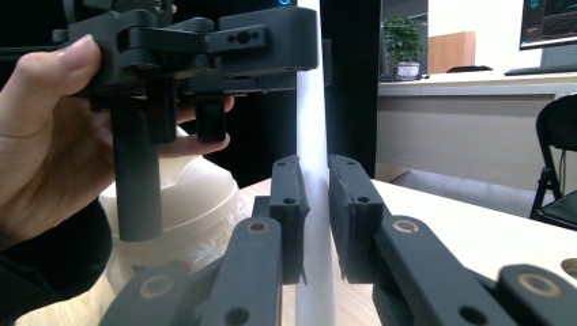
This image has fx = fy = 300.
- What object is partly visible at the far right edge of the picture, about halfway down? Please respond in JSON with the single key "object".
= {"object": "black chair"}
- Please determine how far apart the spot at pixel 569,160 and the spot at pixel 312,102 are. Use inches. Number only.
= 57.3
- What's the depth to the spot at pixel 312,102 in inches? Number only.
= 5.3
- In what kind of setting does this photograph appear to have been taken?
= An indoor office or workspace
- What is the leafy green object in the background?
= A potted plant
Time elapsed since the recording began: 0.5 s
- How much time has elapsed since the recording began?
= 0.5 s
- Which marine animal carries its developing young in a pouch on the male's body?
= The seahorse
